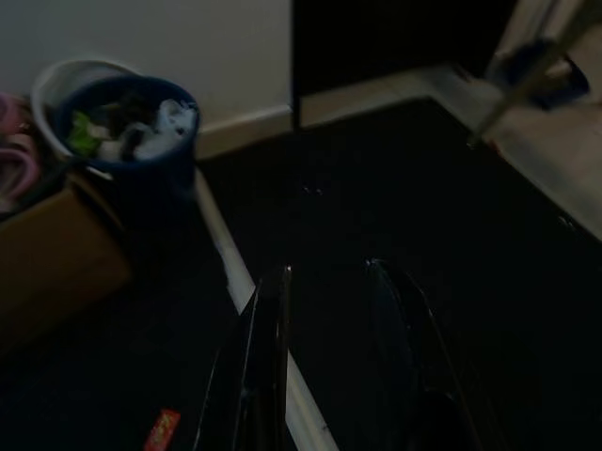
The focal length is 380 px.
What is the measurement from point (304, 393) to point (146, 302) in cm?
43.5

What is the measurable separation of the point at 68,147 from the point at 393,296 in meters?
0.872

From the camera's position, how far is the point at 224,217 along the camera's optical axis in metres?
1.083

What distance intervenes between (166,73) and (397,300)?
106.5cm

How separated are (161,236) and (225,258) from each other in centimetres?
19.4

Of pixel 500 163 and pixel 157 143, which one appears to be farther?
pixel 500 163

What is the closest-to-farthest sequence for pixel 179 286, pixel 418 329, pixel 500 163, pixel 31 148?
pixel 418 329 < pixel 31 148 < pixel 179 286 < pixel 500 163

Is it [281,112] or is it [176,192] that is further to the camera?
[281,112]

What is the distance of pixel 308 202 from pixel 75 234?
58.8 cm

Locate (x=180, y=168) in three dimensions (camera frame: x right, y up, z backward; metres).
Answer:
(-0.289, 0.124, -0.903)

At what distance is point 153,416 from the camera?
2.567 feet

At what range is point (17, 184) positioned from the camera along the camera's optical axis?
72.4 cm

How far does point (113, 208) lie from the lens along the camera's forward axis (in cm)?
87.9

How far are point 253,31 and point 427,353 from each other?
108.6 centimetres

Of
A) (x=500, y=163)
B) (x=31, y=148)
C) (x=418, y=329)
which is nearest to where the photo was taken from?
(x=418, y=329)

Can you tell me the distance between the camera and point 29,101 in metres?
0.884

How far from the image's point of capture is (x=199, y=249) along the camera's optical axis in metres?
1.020

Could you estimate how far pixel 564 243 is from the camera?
1.035 m

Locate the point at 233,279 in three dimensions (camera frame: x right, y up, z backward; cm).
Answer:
(-17.4, -14.6, -96.7)

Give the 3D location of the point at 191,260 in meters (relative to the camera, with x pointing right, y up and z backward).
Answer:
(-0.290, -0.102, -0.999)

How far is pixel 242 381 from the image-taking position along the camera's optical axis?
0.215 ft

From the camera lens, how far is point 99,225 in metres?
0.822

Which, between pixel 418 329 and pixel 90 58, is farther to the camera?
pixel 90 58
